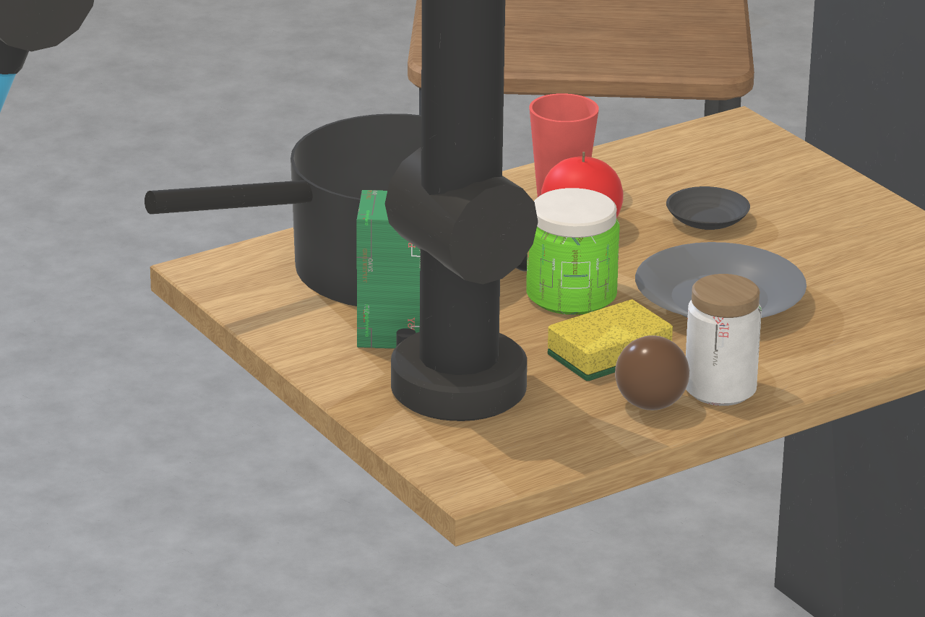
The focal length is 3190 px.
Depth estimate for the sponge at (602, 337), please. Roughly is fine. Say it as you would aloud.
Two hundred ninety-two centimetres

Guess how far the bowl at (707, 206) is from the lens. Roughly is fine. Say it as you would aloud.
Three hundred twenty-two centimetres

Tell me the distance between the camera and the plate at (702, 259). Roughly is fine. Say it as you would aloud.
Three hundred ten centimetres

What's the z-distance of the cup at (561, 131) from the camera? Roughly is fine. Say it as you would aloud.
Three hundred seventeen centimetres

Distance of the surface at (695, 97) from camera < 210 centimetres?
No

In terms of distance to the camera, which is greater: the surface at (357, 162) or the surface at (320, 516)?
The surface at (320, 516)

